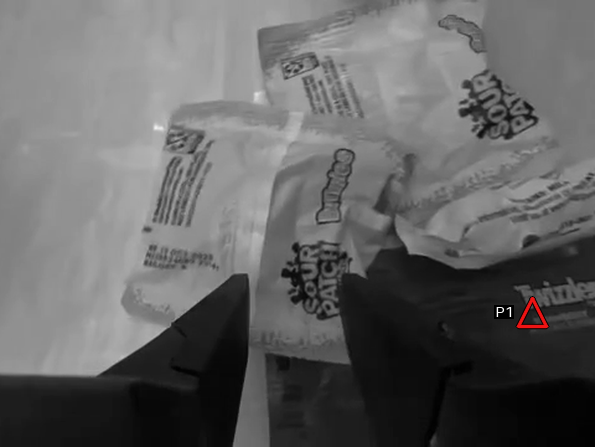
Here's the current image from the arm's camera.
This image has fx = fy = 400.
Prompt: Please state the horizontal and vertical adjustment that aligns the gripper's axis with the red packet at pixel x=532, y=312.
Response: Relative to where the gripper currently aims, the red packet at pixel x=532, y=312 lies 6.3 cm to the right and 0.3 cm down.

